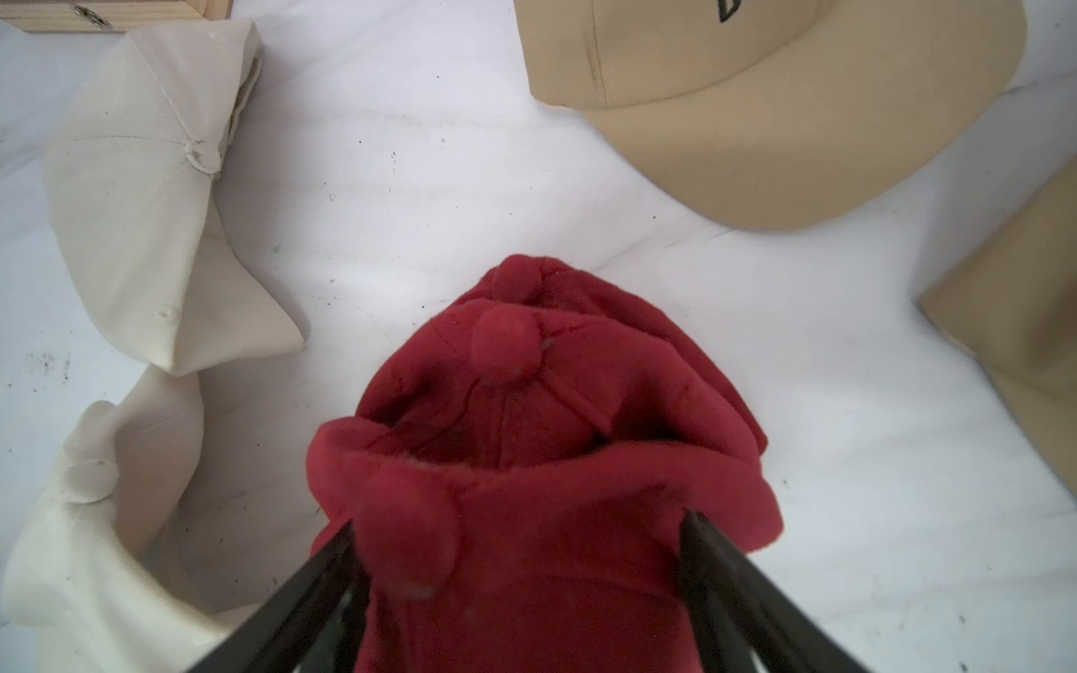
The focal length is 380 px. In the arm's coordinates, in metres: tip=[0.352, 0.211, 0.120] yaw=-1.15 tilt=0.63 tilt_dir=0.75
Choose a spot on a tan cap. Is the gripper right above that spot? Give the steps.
Tan cap: pixel (776, 108)
Going straight down, the gripper lands at: (574, 453)
Gap right in the picture: about 0.093 m
Gap up in the picture: about 0.150 m
Picture right, in the arm's axes = (cos(yaw), sin(yaw)) = (cos(-1.15), sin(-1.15)) = (0.408, -0.913)
Picture up, in the arm's axes = (-sin(yaw), cos(yaw)) = (0.913, 0.408)
Move = gap right * picture right + gap up * picture up = 0.093 * (0.408, -0.913) + 0.150 * (0.913, 0.408) = (0.175, -0.024) m
Target = tip + move = (0.352, 0.211) + (0.175, -0.024) = (0.527, 0.187) m
Distance to move = sqrt(0.175^2 + (-0.024)^2) = 0.177 m
Lined up (within 0.02 m)? 0.177 >= 0.02, so no
